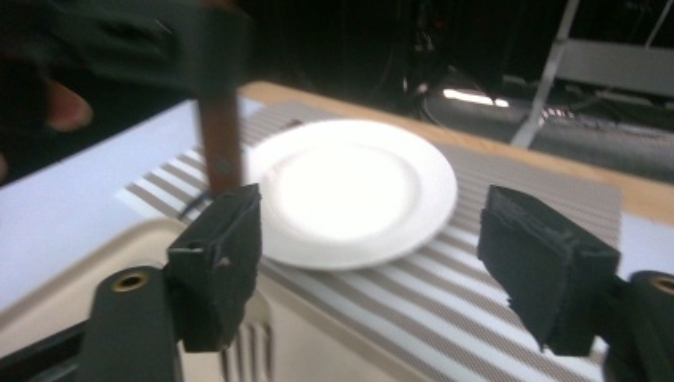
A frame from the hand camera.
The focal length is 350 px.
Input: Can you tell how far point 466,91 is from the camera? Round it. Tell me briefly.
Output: It's 185 centimetres away.
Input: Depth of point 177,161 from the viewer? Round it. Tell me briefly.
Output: The camera is 42 centimetres from point 177,161.
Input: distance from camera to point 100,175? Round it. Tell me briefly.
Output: 41 centimetres from the camera.
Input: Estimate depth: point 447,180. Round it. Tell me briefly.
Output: Roughly 31 centimetres.
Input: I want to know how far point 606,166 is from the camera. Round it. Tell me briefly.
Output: Roughly 135 centimetres from the viewpoint.
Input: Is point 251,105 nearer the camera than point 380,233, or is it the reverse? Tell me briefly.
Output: I'd say point 380,233.
